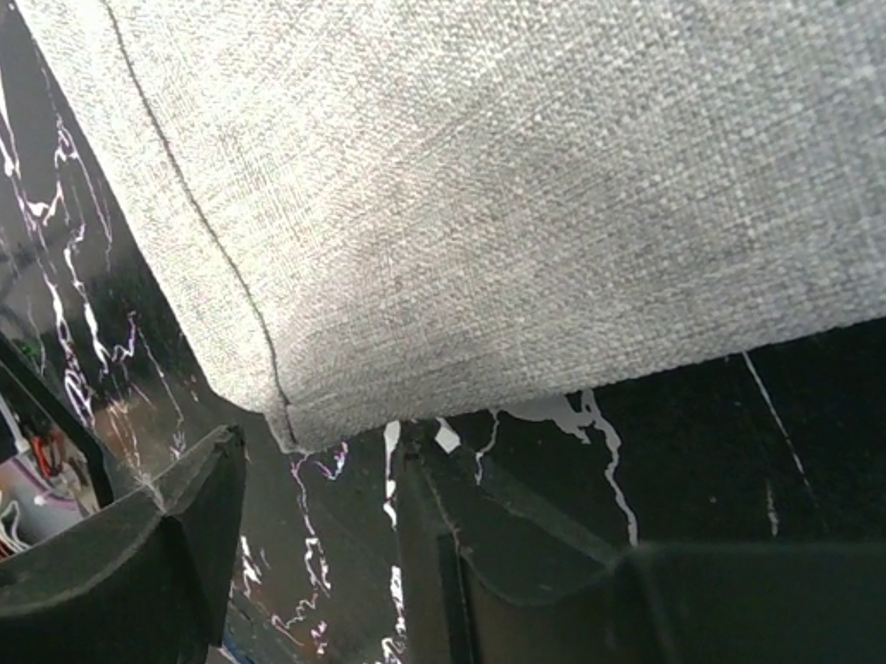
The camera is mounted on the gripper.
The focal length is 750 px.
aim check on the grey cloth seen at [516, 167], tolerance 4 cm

No.

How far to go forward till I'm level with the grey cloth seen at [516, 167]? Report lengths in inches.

~0.2 in.

